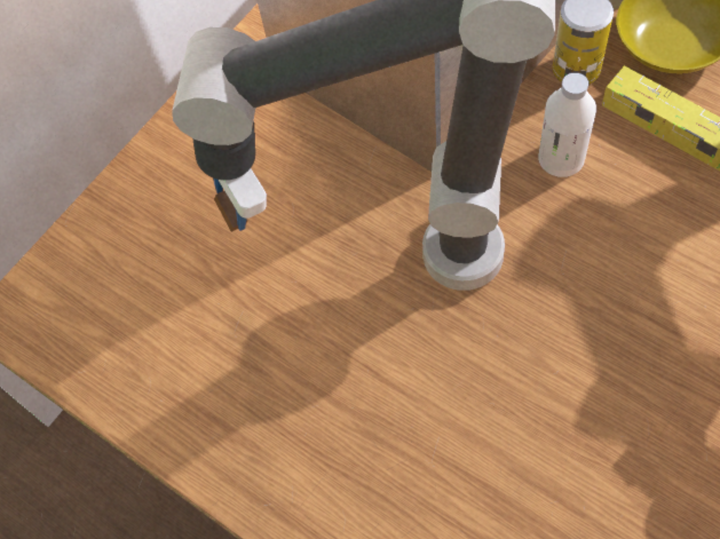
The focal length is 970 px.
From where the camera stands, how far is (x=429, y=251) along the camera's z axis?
1.203 m

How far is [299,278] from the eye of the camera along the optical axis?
48.81 inches

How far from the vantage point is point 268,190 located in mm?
1304

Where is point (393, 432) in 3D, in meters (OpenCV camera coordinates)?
(0.039, 0.190, 1.138)

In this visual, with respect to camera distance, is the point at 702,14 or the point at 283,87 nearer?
the point at 283,87

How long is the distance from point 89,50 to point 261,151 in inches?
12.69

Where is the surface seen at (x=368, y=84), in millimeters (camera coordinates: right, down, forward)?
(10, -234, 1229)

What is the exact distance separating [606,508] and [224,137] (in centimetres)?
57.8

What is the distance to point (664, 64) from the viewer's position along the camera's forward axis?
1.339 meters

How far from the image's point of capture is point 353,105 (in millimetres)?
1303

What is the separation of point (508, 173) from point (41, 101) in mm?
673

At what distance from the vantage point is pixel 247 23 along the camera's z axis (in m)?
1.439

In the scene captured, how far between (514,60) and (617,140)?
1.698 feet

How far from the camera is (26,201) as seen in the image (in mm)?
1482

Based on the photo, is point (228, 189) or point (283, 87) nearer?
point (283, 87)

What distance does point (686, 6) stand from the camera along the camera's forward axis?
4.491 feet

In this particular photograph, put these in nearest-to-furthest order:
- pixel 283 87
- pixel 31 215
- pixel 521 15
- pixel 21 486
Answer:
pixel 521 15 < pixel 283 87 < pixel 31 215 < pixel 21 486

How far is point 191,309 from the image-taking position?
1.232 meters

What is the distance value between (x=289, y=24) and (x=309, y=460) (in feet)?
1.804

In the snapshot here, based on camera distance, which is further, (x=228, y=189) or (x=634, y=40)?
(x=634, y=40)

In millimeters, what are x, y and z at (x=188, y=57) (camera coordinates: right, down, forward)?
(-164, -202, 932)

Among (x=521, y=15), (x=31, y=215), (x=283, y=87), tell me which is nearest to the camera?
(x=521, y=15)

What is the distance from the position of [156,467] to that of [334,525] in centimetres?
22.3
